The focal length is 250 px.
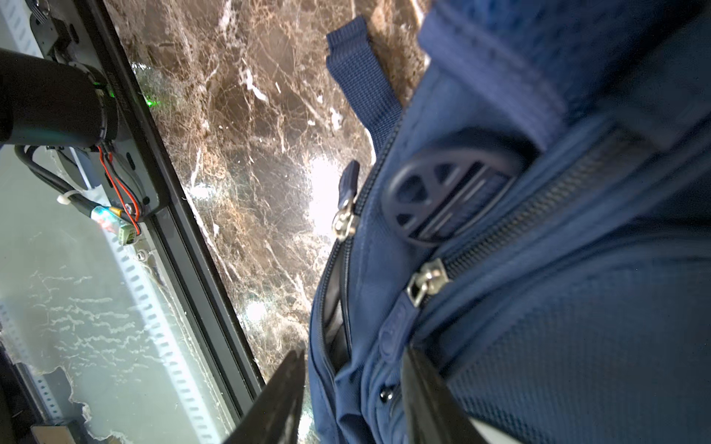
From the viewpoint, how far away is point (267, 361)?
237 mm

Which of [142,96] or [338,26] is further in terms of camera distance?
[142,96]

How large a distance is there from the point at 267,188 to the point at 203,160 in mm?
68

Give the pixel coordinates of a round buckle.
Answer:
[442, 191]

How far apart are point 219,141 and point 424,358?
20.8cm

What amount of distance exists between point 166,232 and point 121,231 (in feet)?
0.110

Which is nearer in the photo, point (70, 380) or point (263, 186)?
point (263, 186)

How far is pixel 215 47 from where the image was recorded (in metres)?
0.189

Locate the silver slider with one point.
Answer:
(345, 222)

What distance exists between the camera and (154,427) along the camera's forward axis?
32.2 cm

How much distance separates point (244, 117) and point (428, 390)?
201mm

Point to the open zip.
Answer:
(333, 307)

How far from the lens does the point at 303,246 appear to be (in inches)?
7.82

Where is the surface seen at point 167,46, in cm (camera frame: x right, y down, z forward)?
(-15.2, -13.3, 20.3)

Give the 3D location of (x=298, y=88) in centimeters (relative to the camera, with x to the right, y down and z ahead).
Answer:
(-3.8, -8.6, 17.4)

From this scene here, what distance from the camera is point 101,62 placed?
0.701 ft

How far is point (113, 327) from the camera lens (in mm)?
307

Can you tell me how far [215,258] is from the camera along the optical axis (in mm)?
233

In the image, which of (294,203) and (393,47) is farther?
(294,203)

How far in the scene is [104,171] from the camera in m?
0.241
